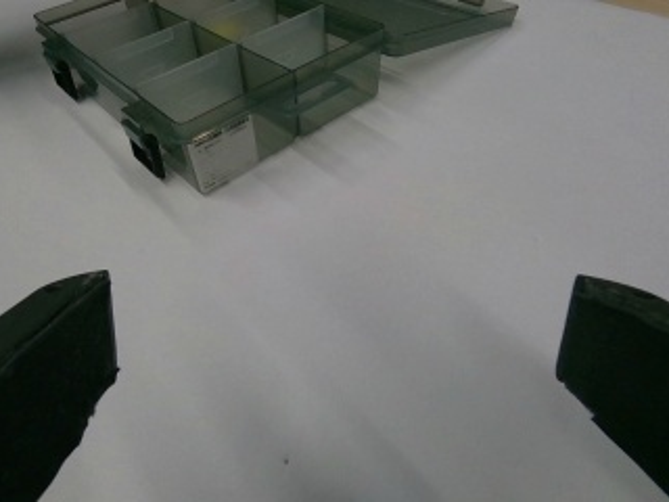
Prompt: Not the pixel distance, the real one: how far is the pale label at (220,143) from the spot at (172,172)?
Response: 0.044 meters

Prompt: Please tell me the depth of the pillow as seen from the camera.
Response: no pillow visible

